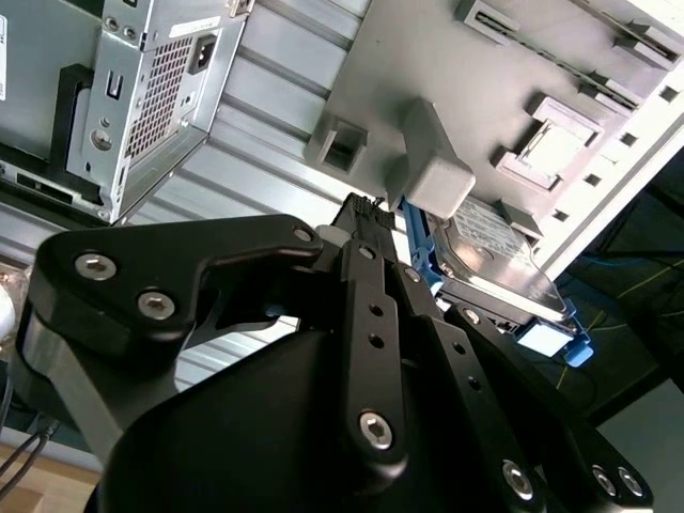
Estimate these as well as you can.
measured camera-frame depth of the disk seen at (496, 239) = 30.0 cm
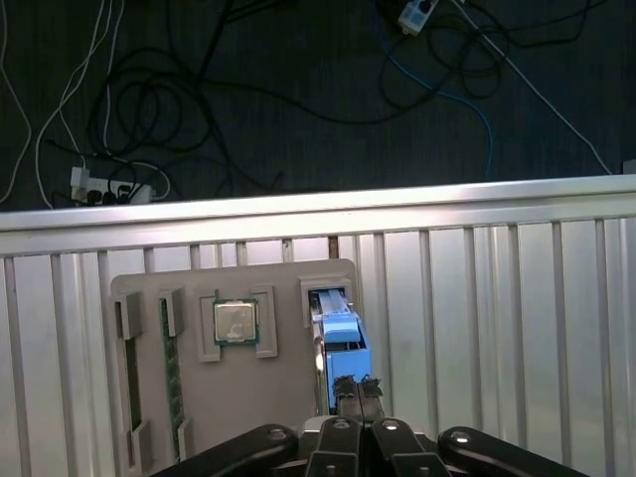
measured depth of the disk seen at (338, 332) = 18.2 cm
